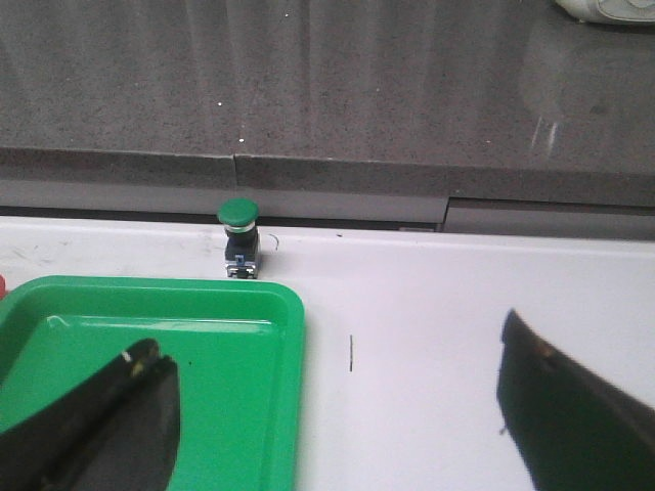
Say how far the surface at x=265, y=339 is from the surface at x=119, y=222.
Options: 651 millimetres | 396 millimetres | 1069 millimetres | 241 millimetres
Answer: 241 millimetres
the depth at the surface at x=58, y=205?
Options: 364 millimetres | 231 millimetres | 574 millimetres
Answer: 574 millimetres
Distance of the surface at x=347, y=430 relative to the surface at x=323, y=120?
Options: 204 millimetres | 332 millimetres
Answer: 332 millimetres
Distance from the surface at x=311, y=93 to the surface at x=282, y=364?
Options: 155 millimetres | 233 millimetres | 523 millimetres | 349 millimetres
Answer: 349 millimetres
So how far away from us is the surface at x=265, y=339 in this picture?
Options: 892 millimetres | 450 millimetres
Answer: 450 millimetres
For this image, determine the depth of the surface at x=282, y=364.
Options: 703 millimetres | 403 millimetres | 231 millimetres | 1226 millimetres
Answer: 403 millimetres
